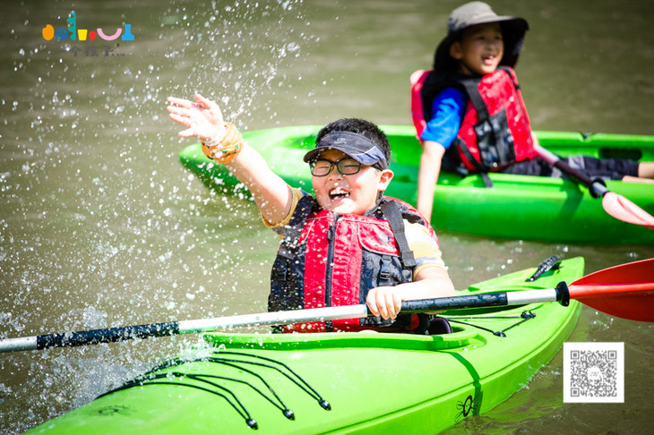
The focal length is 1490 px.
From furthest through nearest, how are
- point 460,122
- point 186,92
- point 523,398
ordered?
point 186,92
point 460,122
point 523,398

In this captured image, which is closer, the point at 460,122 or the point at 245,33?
the point at 460,122

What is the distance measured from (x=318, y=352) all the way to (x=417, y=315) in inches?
25.2

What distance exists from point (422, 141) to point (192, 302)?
238cm

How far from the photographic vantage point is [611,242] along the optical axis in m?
10.1

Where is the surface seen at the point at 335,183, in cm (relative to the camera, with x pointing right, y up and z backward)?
(3, 12, -553)

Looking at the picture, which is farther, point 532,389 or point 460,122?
point 460,122

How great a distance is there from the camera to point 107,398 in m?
4.49

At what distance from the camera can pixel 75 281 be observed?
26.5ft

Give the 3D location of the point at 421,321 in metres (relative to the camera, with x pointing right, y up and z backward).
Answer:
(0.36, -0.40, -5.71)

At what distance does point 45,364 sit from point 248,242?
3.27 metres

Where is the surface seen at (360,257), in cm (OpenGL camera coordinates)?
(12, -14, -536)

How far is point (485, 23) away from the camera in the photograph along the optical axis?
9680mm

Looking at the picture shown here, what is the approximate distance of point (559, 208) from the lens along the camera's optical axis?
9.91m

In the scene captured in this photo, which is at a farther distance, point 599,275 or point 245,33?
point 245,33

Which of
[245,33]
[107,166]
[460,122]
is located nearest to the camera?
[460,122]

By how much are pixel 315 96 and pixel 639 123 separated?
3.60 m

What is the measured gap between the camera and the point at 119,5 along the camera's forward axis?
21297mm

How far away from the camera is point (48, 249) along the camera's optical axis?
8.92 m

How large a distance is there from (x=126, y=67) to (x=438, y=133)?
8.44 metres

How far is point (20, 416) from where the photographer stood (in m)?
5.59

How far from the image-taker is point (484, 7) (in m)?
9.75

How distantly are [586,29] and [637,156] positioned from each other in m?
11.6
